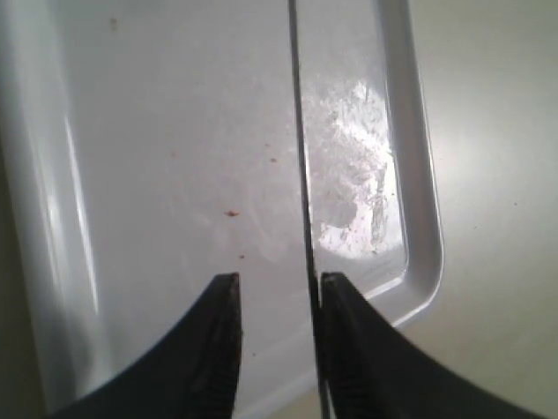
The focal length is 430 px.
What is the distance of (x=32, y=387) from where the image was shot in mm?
109

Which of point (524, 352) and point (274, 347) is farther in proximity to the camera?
point (524, 352)

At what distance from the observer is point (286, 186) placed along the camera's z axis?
0.548ft

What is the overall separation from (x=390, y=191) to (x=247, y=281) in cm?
9.8

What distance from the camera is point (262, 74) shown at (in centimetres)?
15.9

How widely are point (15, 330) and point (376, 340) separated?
0.085 m

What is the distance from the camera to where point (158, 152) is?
13.1 centimetres

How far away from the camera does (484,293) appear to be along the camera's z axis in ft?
0.935

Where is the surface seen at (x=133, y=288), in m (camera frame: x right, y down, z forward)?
(-0.042, 0.023, 0.125)

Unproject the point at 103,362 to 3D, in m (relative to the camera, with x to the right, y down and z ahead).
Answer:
(-0.047, 0.041, 0.120)

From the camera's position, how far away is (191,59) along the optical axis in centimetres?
13.9

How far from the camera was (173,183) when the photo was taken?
13.4cm

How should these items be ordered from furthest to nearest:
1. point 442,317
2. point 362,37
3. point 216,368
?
1. point 442,317
2. point 362,37
3. point 216,368

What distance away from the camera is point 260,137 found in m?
0.158

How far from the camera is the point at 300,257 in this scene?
0.172 meters

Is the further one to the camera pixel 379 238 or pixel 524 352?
pixel 524 352

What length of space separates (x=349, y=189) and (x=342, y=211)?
0.011m

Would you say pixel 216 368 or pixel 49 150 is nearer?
pixel 216 368

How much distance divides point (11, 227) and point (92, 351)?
0.127ft

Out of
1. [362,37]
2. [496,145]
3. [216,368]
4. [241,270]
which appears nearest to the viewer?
[216,368]

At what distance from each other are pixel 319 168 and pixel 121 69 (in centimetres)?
8.8

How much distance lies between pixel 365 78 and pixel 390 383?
0.164 metres

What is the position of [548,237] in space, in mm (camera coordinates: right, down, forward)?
(223, 23, 366)
